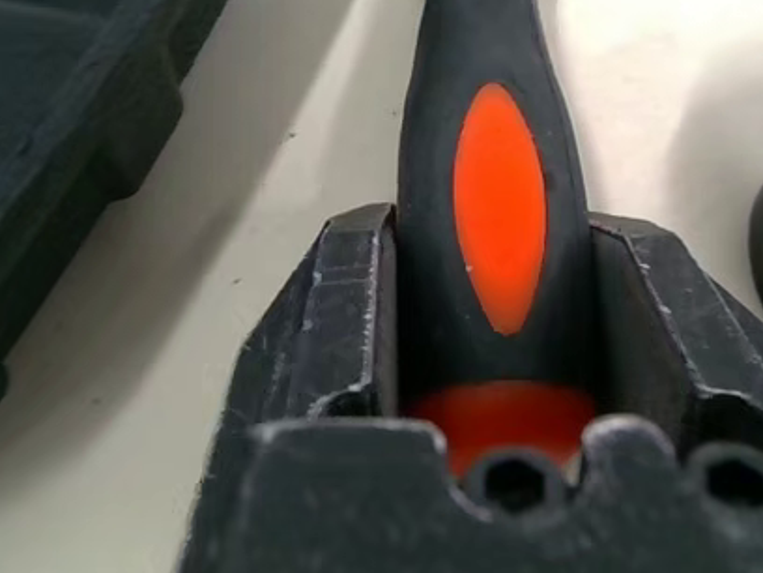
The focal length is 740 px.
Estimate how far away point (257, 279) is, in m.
0.10
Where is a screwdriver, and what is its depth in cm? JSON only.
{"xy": [492, 231], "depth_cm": 9.2}
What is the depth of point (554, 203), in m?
0.10
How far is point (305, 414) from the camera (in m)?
0.06
